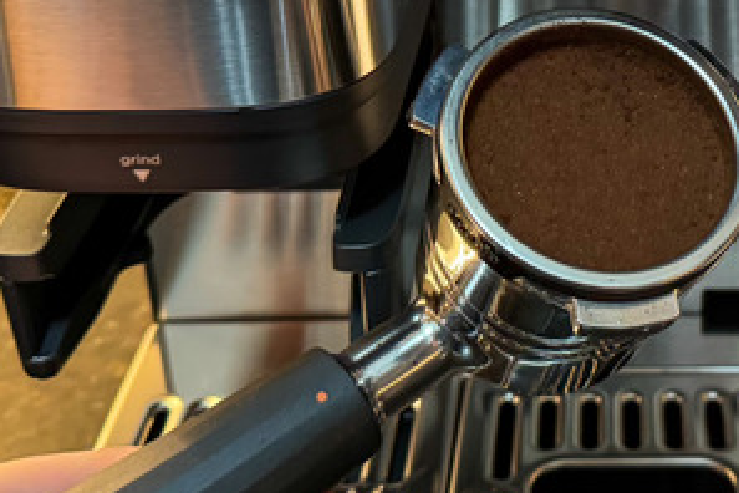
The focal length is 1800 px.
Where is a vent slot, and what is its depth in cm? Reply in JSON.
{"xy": [633, 489], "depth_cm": 49.8}
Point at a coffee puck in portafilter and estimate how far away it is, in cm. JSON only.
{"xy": [598, 153], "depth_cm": 40.0}
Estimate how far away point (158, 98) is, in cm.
40.0
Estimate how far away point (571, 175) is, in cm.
39.6
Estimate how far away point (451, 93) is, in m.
0.39
